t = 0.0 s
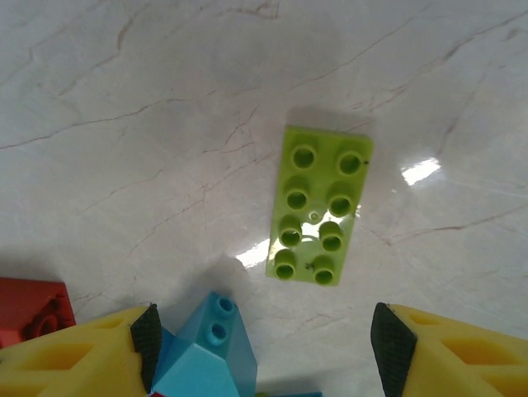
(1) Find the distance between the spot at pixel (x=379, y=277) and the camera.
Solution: 145 mm
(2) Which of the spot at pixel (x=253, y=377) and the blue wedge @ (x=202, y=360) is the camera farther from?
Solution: the spot at pixel (x=253, y=377)
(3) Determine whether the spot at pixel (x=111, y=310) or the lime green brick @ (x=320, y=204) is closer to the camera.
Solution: the lime green brick @ (x=320, y=204)
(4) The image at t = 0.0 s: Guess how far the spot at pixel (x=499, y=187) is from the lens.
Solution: 124 mm
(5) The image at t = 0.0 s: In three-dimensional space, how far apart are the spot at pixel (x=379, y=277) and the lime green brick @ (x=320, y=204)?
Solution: 51 mm
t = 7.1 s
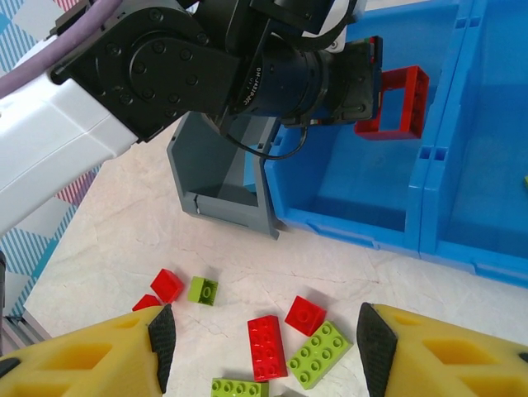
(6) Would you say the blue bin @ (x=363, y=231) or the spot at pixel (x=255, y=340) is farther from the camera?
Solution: the spot at pixel (x=255, y=340)
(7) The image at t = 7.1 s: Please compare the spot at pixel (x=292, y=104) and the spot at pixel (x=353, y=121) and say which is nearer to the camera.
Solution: the spot at pixel (x=292, y=104)
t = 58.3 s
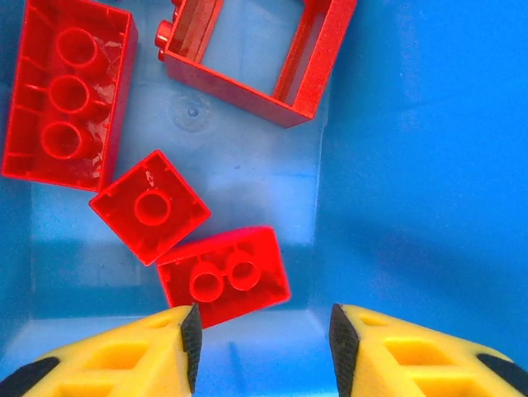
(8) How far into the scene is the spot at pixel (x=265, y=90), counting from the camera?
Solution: 146 mm
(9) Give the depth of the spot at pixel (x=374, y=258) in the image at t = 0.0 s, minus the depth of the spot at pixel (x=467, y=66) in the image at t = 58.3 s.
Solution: 57 mm
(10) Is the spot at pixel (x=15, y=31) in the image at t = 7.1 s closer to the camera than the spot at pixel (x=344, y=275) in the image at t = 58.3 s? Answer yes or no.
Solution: no
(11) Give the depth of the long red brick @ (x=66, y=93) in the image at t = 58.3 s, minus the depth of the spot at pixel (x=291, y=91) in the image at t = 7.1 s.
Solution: -113 mm
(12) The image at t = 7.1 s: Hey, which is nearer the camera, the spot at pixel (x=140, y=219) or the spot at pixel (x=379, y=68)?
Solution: the spot at pixel (x=379, y=68)
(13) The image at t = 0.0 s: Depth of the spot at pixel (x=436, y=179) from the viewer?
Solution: 125 mm
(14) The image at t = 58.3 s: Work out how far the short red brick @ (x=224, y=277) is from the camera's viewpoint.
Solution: 129 mm
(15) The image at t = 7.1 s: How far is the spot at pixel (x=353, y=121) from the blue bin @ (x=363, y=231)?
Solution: 107 mm
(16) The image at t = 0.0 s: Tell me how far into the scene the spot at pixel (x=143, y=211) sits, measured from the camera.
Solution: 143 mm
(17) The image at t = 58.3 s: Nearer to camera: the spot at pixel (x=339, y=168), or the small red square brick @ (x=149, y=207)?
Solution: the small red square brick @ (x=149, y=207)
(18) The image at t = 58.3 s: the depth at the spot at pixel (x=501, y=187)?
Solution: 74 mm
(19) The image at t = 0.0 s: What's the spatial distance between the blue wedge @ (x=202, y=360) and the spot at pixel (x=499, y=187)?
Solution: 136 mm
